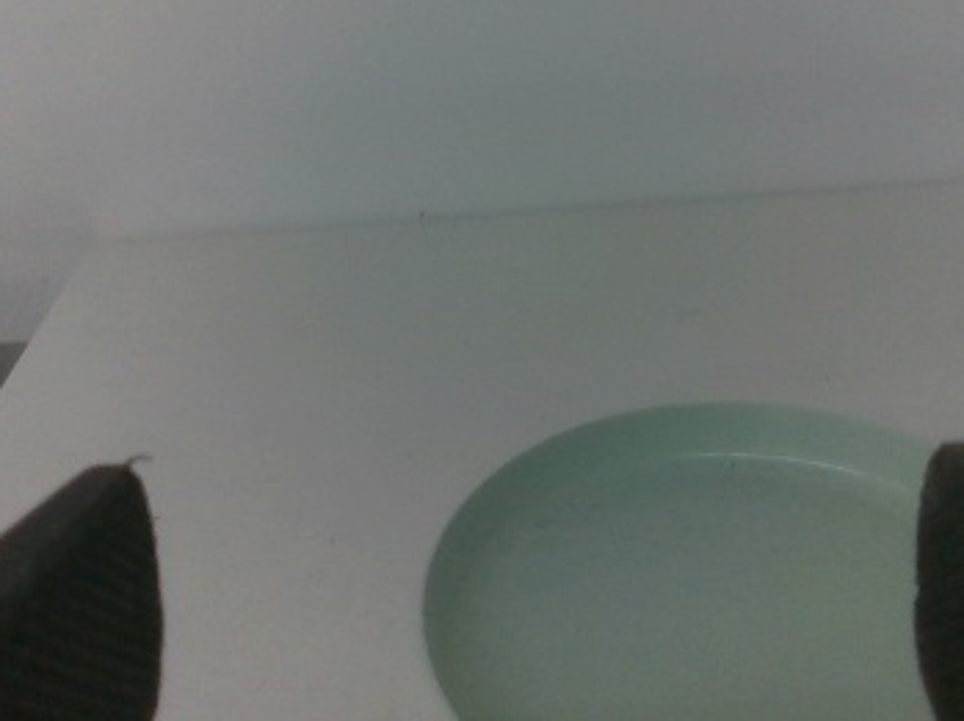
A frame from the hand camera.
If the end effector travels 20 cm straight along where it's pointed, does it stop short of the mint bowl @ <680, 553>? yes
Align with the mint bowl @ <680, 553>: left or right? right
